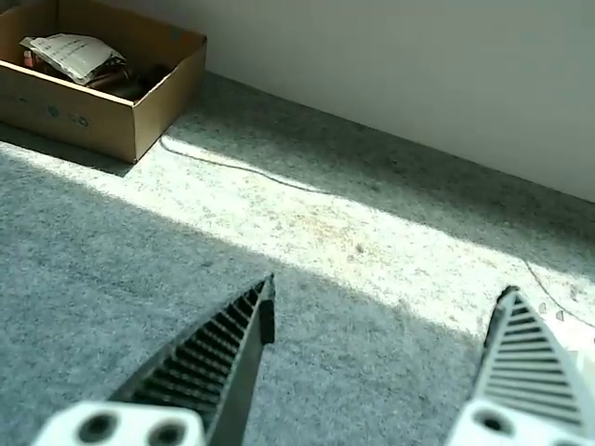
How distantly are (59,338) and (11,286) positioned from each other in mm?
44

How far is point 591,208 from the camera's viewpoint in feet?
1.438

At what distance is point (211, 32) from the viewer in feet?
1.412

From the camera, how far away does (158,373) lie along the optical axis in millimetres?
87

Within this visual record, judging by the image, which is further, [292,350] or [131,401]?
[292,350]

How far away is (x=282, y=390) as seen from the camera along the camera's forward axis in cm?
21.9

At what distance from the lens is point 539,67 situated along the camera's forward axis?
1.256ft

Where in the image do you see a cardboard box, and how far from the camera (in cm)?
[112, 111], 29.4 cm

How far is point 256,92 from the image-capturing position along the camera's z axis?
0.449 metres

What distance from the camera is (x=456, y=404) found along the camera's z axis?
236 millimetres

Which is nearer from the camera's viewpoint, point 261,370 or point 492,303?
point 261,370

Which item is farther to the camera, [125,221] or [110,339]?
[125,221]

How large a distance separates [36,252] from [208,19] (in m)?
0.291

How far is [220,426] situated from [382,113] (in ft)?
1.332

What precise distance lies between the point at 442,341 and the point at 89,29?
0.412 m

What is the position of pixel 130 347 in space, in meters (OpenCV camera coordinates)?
(-0.086, 0.064, 0.217)

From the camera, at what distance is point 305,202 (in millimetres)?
337

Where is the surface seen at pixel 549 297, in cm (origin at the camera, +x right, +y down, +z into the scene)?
(19.3, 5.7, 32.2)
